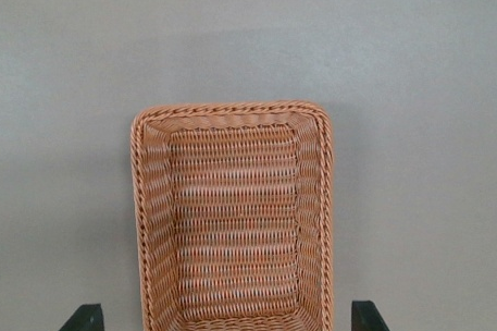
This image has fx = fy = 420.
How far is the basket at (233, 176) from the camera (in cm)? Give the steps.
Actual span ≈ 23.6 cm
Edges: (140, 237), (331, 230)
Apparent span = √((331 − 140)² + (237 − 230)²) = 191 px
Depth = focal length × actual span / apparent span = 420 × 23.6 / 191 = 51.9 cm
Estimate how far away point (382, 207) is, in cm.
58.1
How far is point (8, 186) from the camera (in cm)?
57.3
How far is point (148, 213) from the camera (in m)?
0.519
